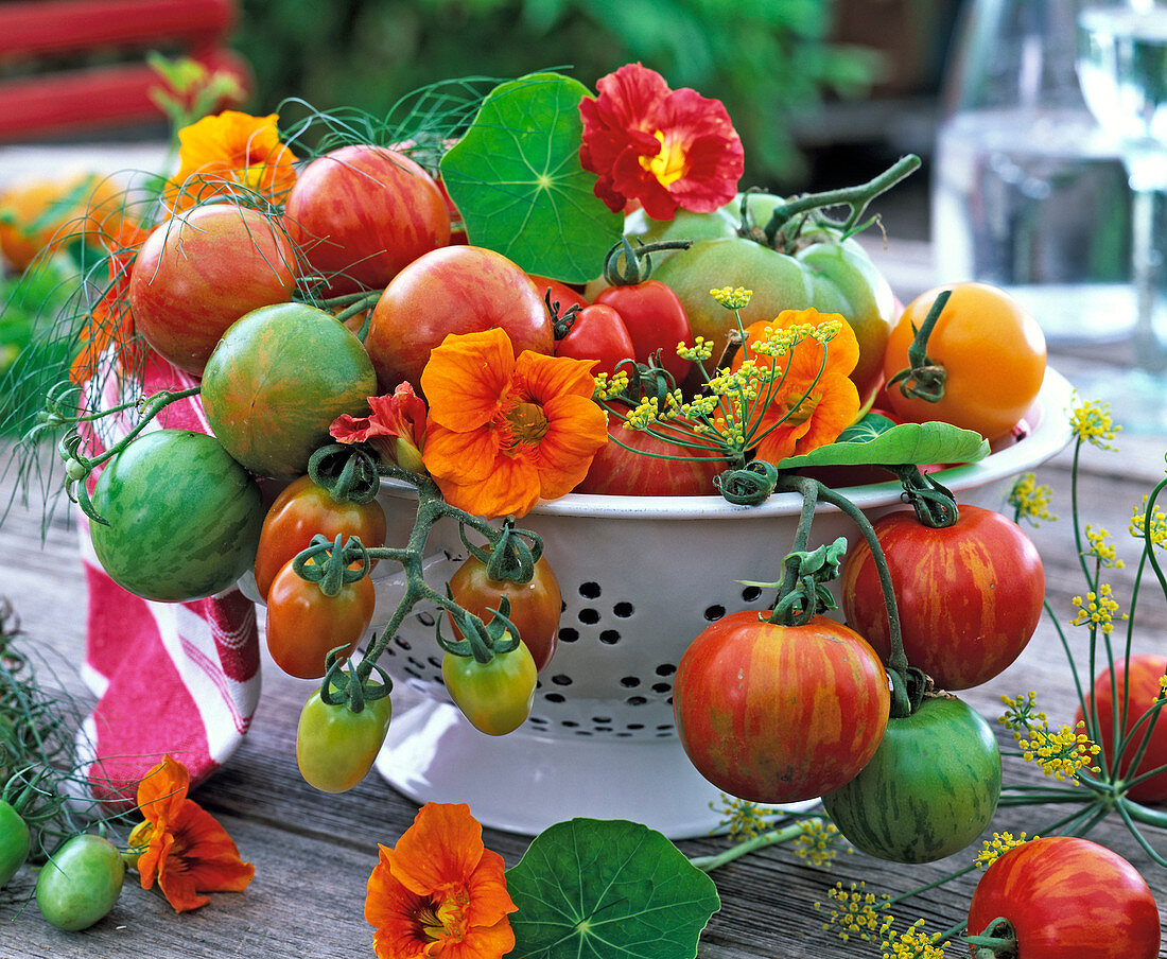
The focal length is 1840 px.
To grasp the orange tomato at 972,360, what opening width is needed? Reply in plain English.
The orange tomato at 972,360: about 0.053 m.

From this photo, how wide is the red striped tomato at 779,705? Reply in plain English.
I'd say 0.062 m.

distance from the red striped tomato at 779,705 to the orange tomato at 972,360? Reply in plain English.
Around 0.151 m.

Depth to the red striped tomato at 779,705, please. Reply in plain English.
0.528 m from the camera.

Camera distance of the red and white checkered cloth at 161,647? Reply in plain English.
Around 0.683 m.

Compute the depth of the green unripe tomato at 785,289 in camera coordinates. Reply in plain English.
About 0.627 m from the camera.

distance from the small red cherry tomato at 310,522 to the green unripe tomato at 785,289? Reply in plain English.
I'd say 0.187 m.

